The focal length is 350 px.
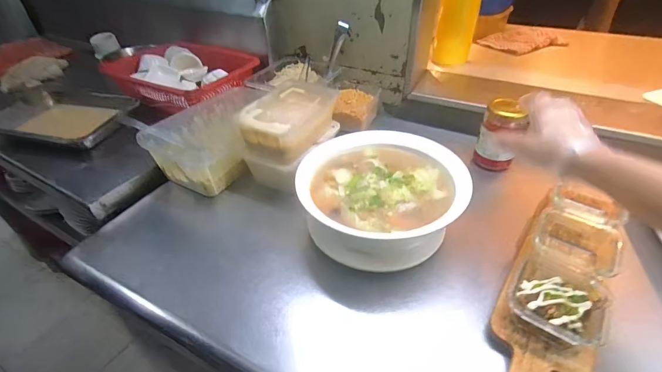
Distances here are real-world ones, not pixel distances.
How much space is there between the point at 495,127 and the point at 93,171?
2.279ft

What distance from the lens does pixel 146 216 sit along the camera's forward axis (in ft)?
1.920

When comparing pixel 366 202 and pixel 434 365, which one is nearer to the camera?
pixel 366 202

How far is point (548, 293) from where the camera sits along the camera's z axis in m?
0.375

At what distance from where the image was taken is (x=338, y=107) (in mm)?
720

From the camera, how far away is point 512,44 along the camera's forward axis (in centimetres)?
97.7

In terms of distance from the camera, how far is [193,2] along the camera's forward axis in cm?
92.1

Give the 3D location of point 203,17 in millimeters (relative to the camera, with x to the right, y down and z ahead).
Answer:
(-344, -453, 951)

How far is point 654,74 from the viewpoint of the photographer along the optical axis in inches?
34.10

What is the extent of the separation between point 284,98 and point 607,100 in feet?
2.046

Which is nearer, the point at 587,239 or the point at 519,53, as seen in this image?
the point at 587,239

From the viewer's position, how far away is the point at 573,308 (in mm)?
366

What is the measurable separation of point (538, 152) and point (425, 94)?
0.393 meters

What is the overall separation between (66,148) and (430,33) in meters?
0.751

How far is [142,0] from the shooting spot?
92.0cm

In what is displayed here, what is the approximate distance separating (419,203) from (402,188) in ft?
0.118

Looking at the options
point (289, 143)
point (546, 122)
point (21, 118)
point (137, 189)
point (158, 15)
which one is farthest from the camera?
point (158, 15)

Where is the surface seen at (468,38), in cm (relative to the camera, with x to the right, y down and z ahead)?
(34.2, -36.7, 87.8)

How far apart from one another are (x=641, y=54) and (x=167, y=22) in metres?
1.262

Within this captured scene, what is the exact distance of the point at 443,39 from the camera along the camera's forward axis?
2.902 feet

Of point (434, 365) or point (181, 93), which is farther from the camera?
point (181, 93)

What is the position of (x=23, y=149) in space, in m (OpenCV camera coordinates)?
(-0.539, -0.064, 0.619)

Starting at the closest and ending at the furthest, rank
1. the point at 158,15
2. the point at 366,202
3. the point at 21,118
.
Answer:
the point at 366,202 < the point at 21,118 < the point at 158,15
